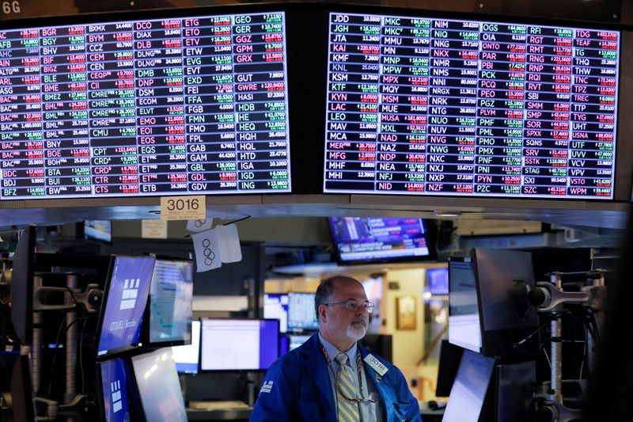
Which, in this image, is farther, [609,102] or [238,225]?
[238,225]

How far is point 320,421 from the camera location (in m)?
3.17

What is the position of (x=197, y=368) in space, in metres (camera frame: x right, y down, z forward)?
(-0.95, 1.26, 6.06)

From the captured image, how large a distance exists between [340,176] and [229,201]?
0.46 meters

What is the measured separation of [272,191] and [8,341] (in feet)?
3.72

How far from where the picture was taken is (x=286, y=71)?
304 centimetres

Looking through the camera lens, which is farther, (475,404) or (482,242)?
(482,242)

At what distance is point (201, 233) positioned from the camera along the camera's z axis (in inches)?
151

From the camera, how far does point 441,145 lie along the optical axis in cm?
317

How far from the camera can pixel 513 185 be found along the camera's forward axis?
3.22 metres

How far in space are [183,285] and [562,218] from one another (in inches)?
76.3

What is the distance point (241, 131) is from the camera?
3.12 meters

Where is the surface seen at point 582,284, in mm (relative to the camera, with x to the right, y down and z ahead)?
(1113, 308, 3172)

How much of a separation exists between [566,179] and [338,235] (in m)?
3.89

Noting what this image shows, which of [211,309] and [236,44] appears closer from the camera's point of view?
[236,44]

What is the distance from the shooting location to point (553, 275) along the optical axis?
3084 millimetres

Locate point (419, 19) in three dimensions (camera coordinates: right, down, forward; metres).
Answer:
(0.42, -0.78, 3.10)

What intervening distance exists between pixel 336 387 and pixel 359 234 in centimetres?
372

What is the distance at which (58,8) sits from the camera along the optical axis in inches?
126

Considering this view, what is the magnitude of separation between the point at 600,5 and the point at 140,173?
6.80 feet

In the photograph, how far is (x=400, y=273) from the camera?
48.8 ft
